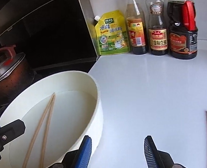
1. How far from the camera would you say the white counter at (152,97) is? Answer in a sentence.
The camera is 32 centimeters from the white counter at (152,97).
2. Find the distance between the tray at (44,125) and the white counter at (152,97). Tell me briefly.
26 centimeters
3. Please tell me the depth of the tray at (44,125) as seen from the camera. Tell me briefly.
Maybe 31 centimeters.
